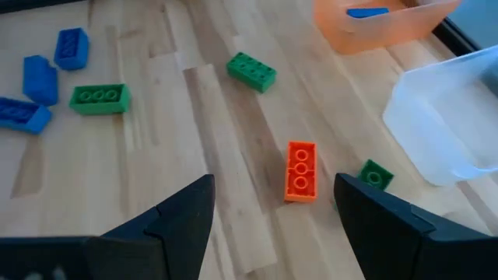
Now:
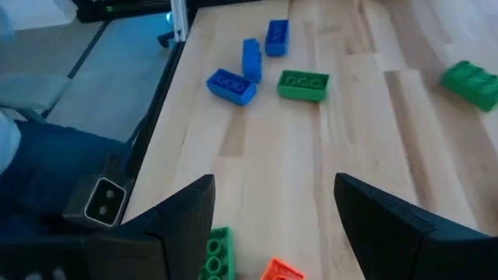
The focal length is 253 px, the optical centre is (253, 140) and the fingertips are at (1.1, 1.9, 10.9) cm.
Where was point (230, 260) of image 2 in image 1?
out of view
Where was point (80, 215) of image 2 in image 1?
out of view
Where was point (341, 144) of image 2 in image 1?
[146, 149]
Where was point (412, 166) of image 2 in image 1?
[206, 152]
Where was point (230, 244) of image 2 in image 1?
out of view
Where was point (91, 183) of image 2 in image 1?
out of view
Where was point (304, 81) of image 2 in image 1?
[100, 94]
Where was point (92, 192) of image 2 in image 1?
out of view
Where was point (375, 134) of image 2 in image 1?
[176, 132]
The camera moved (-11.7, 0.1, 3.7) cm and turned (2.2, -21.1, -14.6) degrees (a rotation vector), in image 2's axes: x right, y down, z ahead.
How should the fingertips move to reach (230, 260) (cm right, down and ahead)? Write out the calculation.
Same point in image 1: out of view, so can't triangulate
Estimated depth ≈ 22.6 cm
Right of the camera = (x - centre x) × depth / focal length = (230 - 253) × 22.6 / 253 = -2.1 cm
Down from the camera = (y - centre y) × depth / focal length = (260 - 140) × 22.6 / 253 = 10.7 cm
From the fingertips = (right, down, depth) - fingertips = (-2.1, 10.7, 22.6) - (1.1, 1.9, 10.9) = (-3.2, 8.8, 11.7) cm
If I closed now, would that point be between the fingertips? no
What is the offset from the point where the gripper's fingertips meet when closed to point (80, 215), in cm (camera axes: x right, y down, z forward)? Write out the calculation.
Same point in image 1: out of view, so can't triangulate
Estimated depth ≈ 23.3 cm
Right of the camera ≈ -16.1 cm
Down from the camera ≈ 7.0 cm
From the fingertips = (right, down, depth) - fingertips = (-16.1, 7.0, 23.3) - (1.1, 1.9, 10.9) = (-17.2, 5.1, 12.4) cm
If I closed now, would that point be between the fingertips? no
